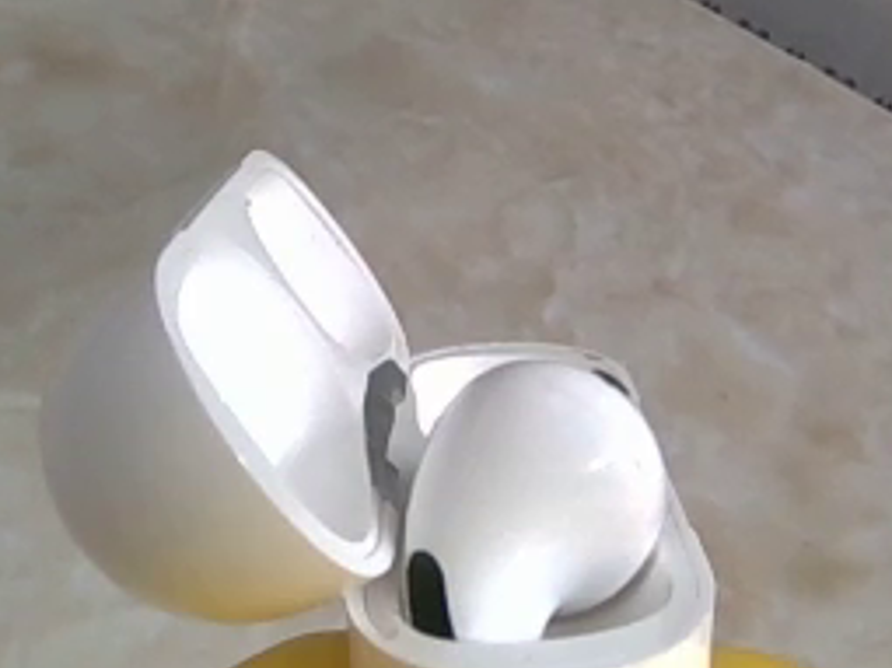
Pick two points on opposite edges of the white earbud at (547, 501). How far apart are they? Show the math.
Real span ≈ 1.5 cm
Opposite edges: (411, 501), (666, 501)
Span in the image = 666 - 411 = 255 px
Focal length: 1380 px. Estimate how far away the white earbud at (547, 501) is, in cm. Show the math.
Depth = focal length × real span / span in the image = 1380 × 1.5 / 255 = 8.1 cm
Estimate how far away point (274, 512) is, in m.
0.069
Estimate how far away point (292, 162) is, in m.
0.518
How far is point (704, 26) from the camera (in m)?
0.729
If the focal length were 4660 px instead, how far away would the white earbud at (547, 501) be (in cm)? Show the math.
Depth = focal length × real span / span in the image = 4660 × 1.5 / 255 = 27.4 cm
